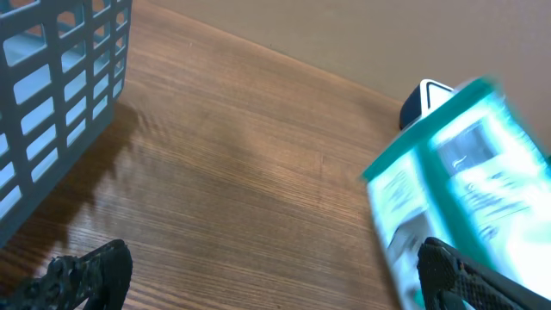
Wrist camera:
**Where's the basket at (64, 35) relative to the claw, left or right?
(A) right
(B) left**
B

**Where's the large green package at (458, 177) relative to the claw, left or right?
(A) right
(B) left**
A

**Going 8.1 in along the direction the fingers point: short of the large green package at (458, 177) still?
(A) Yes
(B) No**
B

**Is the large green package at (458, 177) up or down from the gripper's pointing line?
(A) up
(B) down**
B

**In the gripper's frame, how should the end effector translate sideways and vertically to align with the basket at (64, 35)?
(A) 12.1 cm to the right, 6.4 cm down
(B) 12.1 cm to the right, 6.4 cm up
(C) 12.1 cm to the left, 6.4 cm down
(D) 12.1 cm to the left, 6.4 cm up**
D

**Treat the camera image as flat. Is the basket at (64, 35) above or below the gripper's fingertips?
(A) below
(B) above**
B

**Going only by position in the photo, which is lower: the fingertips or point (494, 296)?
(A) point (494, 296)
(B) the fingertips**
A

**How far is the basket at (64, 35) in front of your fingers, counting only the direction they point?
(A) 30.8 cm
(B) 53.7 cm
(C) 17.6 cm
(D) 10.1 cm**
D

